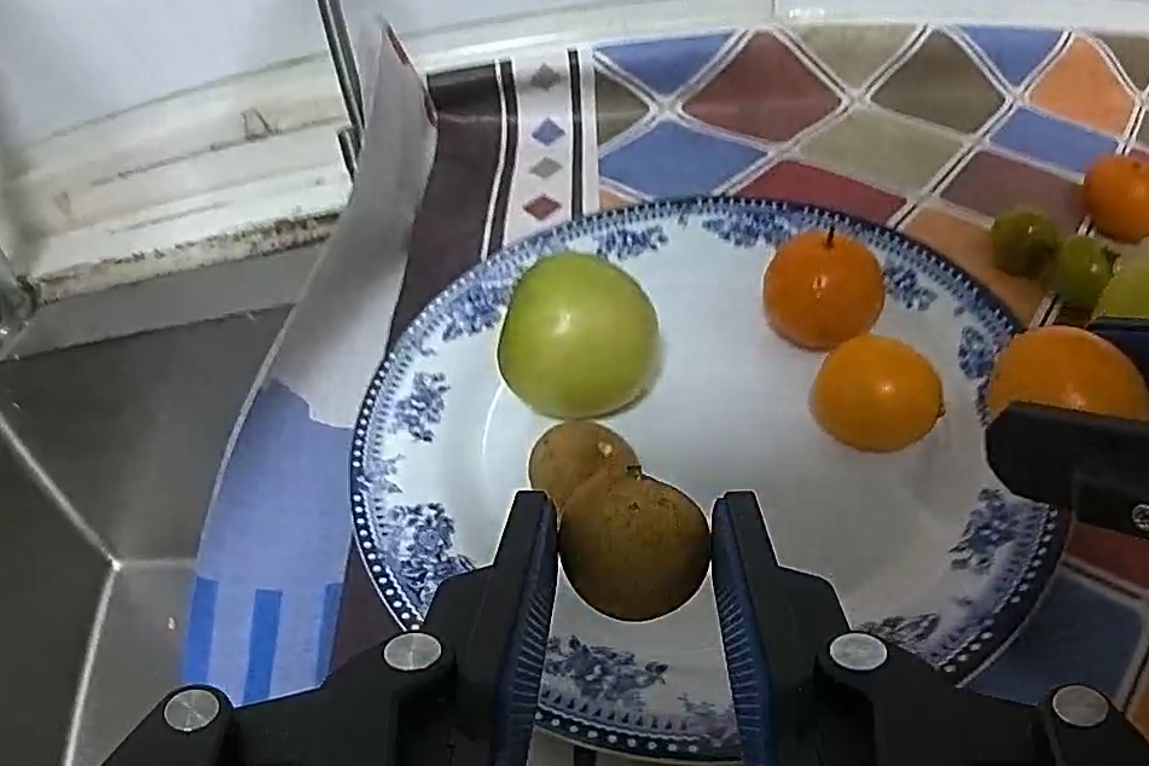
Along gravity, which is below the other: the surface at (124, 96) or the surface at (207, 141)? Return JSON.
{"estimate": "surface at (207, 141)"}

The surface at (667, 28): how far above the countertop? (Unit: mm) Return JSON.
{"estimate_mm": 45}

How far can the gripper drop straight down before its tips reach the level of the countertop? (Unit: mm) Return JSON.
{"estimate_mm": 63}

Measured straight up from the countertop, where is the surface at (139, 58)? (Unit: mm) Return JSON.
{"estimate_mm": 89}

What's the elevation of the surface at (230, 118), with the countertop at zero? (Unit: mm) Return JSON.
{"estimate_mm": 38}

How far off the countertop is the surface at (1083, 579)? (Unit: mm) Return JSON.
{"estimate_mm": 0}

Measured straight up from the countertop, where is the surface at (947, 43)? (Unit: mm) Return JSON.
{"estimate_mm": 35}

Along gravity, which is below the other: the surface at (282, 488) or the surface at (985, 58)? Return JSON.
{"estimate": "surface at (282, 488)"}

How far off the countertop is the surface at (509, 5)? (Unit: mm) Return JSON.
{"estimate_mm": 67}

